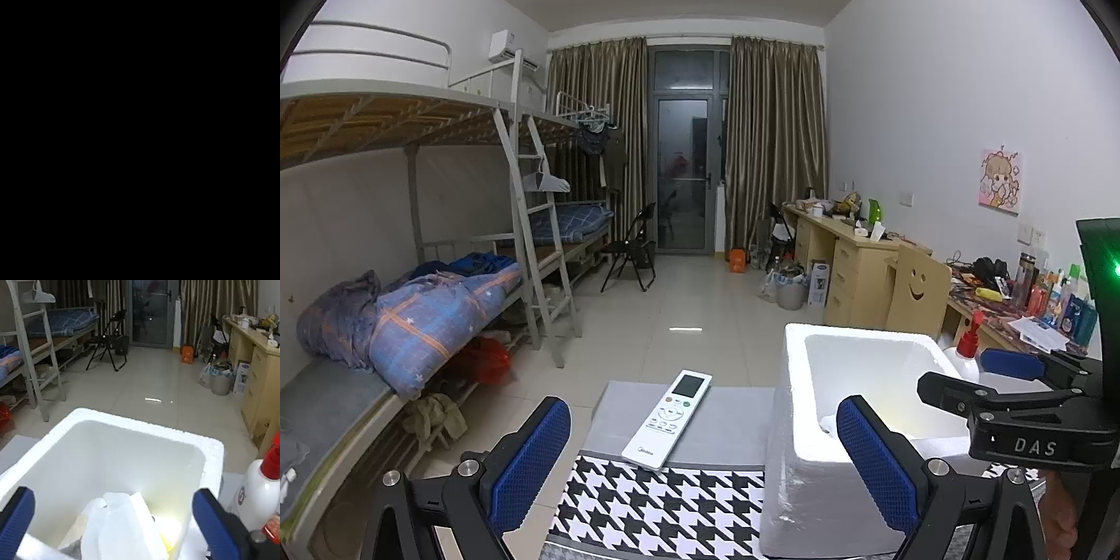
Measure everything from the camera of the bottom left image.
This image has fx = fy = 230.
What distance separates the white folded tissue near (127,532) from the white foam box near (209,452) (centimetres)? 12.2cm
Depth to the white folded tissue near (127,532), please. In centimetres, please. 22.9cm
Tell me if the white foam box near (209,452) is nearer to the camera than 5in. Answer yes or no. no
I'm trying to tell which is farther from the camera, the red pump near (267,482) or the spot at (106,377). the spot at (106,377)
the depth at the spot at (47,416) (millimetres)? 1847mm
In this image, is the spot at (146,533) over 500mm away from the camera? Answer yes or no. no
